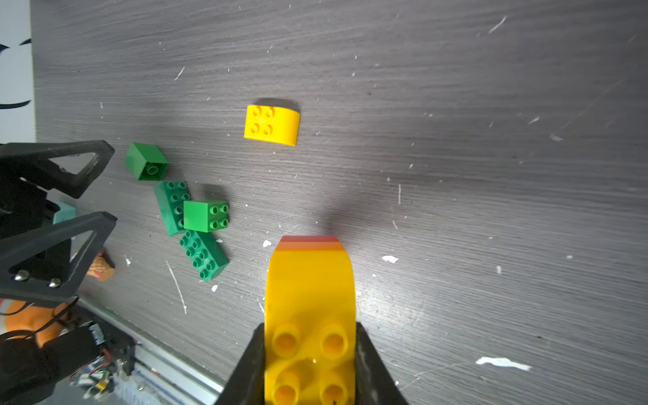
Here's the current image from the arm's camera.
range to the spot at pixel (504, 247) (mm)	176
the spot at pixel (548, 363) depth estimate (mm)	170
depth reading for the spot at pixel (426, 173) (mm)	194
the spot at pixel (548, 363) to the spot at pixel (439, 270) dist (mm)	93
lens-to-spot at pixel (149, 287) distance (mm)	363
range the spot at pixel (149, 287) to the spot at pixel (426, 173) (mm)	423
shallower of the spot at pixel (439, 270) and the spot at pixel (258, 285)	spot at pixel (439, 270)
